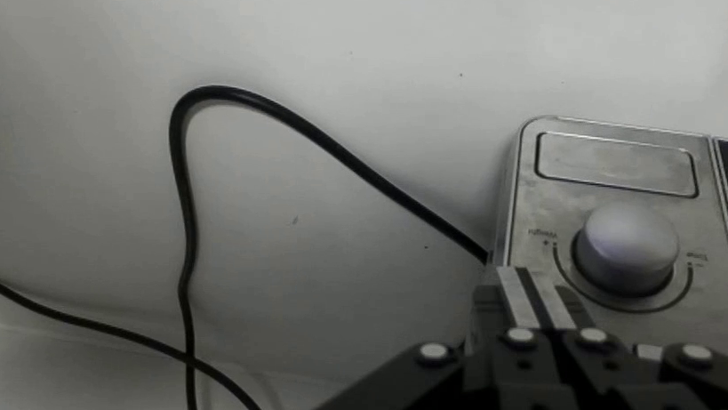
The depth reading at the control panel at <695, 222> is 8.3 in.
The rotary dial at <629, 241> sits 7.5 in from the camera.
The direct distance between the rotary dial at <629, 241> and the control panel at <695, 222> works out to 1.5 in.
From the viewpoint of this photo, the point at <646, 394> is 3.8 in away.
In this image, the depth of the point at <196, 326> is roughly 19.2 in.
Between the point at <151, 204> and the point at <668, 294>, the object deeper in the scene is the point at <151, 204>.
